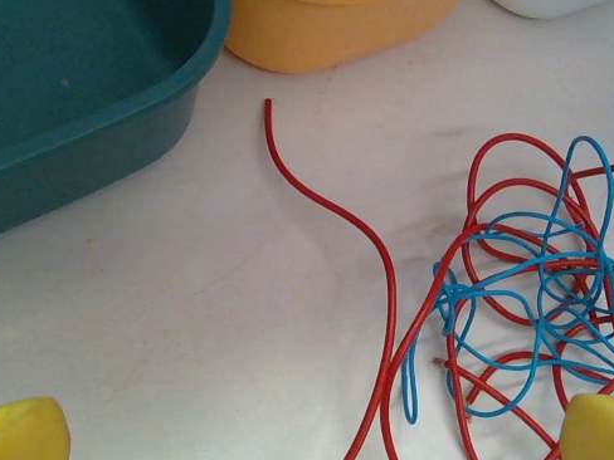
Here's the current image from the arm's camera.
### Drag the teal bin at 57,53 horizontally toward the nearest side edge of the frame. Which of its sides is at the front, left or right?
Left

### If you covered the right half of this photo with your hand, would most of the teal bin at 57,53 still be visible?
Yes

